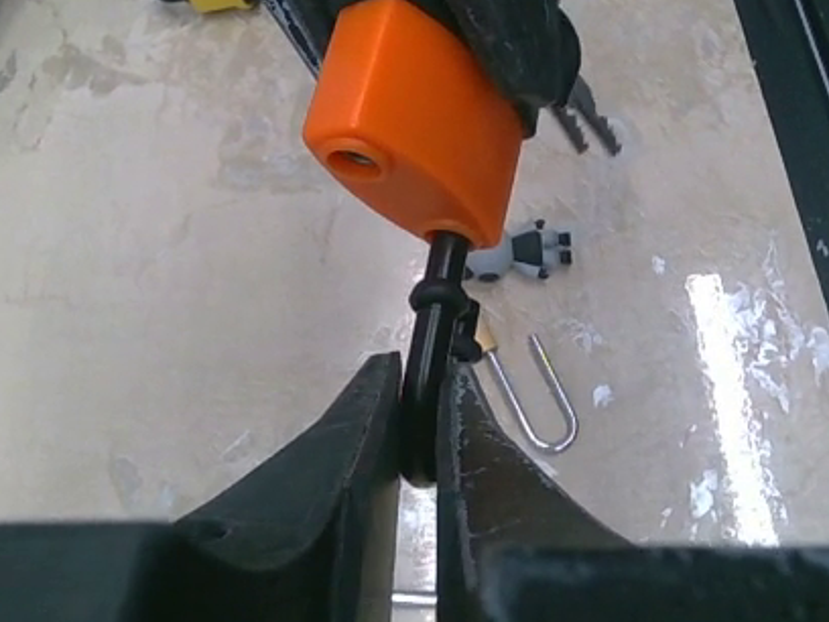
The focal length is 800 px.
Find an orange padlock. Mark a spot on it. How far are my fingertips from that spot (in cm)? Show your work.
Where the fingertips would meet: pixel (422, 383), depth ≈ 14.8 cm
Orange padlock: pixel (409, 125), depth ≈ 12.3 cm
Ahead = object depth - fingertip depth = 12.3 - 14.8 = -2.5 cm
Right of the fingertips ≈ -0.1 cm
Down from the fingertips ≈ -4.4 cm
Total distance = √(ahead² + right² + down²) = √((-2.5)² + (-0.1)² + (-4.4)²) = 5.1 cm
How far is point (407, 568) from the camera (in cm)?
33.0
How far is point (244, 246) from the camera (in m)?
0.410
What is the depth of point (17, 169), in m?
0.450
